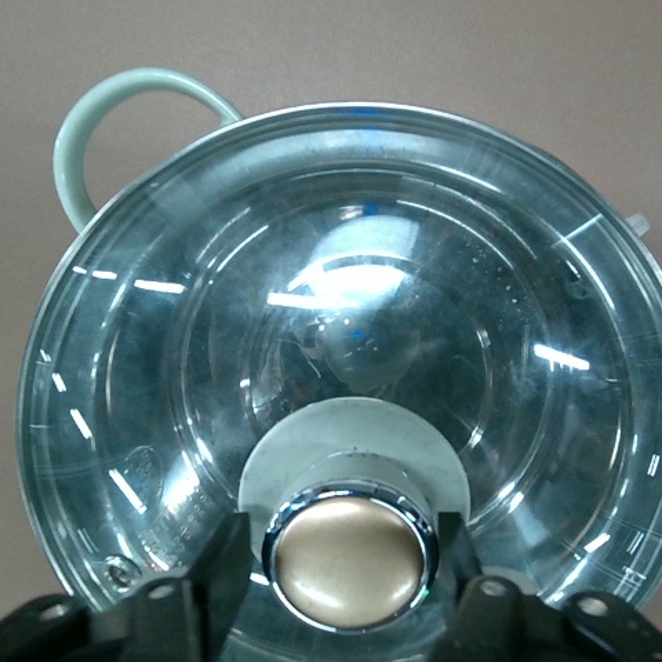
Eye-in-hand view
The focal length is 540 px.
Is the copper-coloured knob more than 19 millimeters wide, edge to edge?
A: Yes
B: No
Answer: A
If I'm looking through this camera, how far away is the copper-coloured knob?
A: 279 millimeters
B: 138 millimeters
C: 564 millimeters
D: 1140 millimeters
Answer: B
